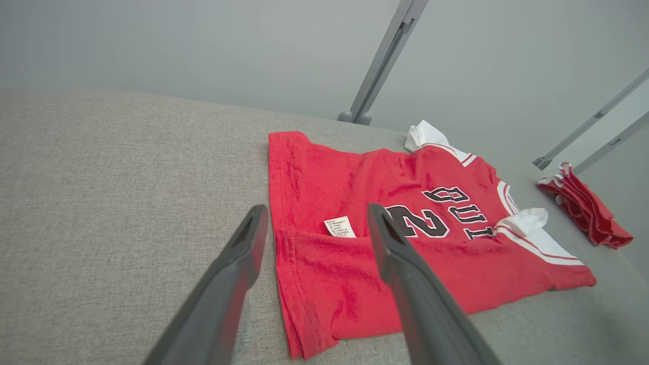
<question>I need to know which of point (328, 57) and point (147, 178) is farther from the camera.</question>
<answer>point (328, 57)</answer>
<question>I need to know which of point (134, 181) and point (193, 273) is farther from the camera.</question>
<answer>point (134, 181)</answer>
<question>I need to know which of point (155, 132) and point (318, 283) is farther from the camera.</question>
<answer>point (155, 132)</answer>
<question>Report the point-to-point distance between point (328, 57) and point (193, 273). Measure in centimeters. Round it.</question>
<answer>about 57 cm</answer>
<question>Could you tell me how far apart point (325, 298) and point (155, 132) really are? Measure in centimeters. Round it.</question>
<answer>about 25 cm</answer>
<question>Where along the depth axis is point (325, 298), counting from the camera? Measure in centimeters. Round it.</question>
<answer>about 19 cm</answer>
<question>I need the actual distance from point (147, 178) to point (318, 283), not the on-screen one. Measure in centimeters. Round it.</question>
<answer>about 18 cm</answer>
